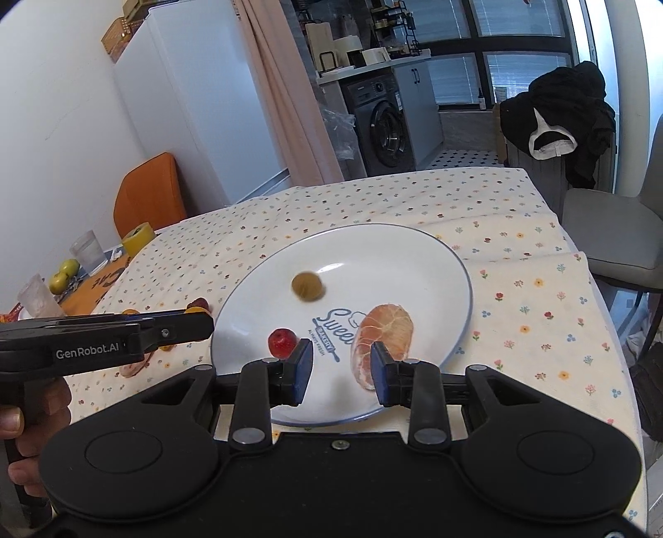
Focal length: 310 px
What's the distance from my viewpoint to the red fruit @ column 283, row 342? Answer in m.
Around 0.236 m.
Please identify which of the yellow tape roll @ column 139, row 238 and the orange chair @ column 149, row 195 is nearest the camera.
The yellow tape roll.
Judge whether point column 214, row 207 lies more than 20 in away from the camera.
Yes.
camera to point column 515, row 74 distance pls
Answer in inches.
Around 71.4 in.
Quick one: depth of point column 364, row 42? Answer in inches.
Around 82.0 in.
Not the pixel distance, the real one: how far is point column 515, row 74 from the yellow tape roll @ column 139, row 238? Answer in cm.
Around 271.7 cm.
